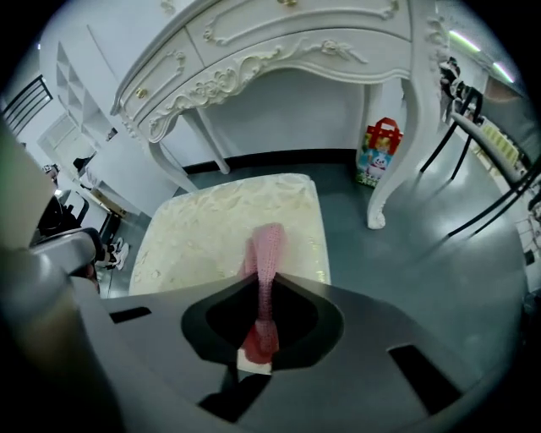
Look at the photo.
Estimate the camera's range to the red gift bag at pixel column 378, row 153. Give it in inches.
16
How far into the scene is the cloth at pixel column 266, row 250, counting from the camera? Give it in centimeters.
10
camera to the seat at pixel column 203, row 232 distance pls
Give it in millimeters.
157
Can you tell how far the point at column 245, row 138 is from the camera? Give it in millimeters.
750
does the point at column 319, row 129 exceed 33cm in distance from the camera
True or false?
True
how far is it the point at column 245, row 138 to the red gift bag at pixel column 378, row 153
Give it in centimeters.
74
